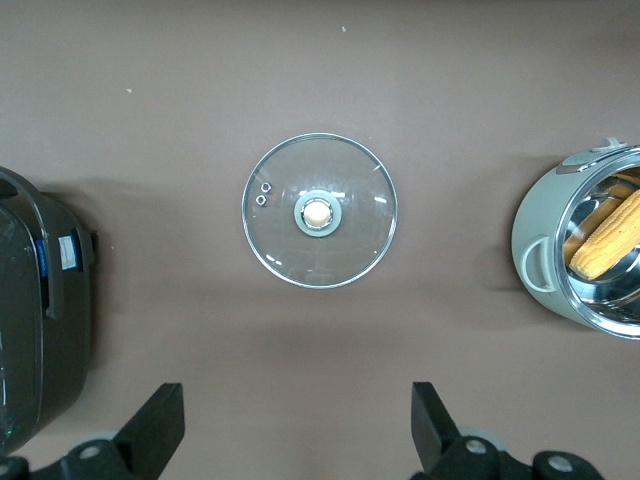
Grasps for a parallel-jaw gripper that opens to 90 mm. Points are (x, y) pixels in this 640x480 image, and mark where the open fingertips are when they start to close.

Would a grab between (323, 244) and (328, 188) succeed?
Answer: Yes

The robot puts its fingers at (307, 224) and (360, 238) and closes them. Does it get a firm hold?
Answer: No

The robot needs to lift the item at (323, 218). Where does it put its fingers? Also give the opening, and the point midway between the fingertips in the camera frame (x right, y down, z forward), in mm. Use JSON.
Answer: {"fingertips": [[309, 189], [327, 241]], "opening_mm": 83, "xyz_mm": [-7, -43, 585]}

